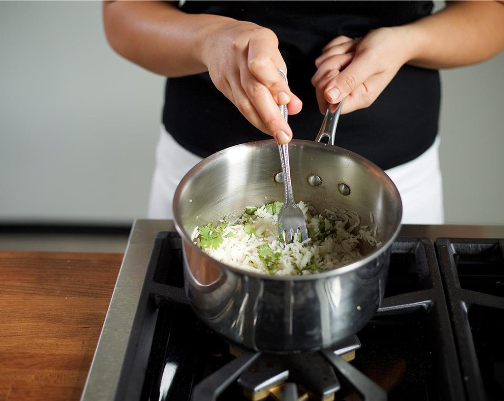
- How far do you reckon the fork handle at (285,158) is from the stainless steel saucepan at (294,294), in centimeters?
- About 16.3 cm
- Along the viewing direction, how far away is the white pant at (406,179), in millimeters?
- About 1106 mm
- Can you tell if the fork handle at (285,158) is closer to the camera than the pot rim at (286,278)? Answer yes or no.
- No
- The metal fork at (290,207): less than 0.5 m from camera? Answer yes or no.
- No
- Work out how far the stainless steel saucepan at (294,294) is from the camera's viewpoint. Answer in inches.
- About 27.1 in
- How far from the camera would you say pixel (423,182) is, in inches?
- About 44.3 in
